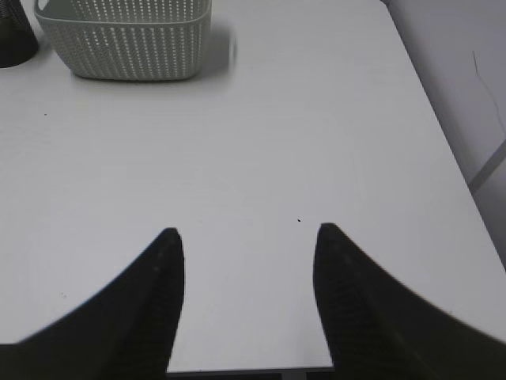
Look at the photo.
The straight-line distance between the gripper tips and the basket located at [120, 39] is 40.0 centimetres.
